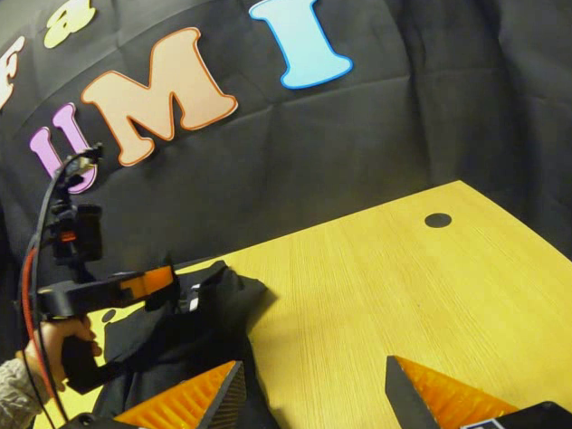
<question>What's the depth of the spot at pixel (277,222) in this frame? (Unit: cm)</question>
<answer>About 76.4 centimeters from the camera.</answer>
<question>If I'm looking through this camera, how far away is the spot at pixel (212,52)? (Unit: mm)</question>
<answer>I'd estimate 597 millimeters.</answer>
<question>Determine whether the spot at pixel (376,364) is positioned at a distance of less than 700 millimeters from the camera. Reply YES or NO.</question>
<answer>YES.</answer>
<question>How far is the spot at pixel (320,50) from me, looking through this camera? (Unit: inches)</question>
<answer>23.0 inches from the camera.</answer>
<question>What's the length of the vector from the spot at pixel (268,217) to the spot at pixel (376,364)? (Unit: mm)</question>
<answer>Approximately 514 millimeters.</answer>
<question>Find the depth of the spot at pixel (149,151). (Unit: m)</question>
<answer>0.707 meters from the camera.</answer>
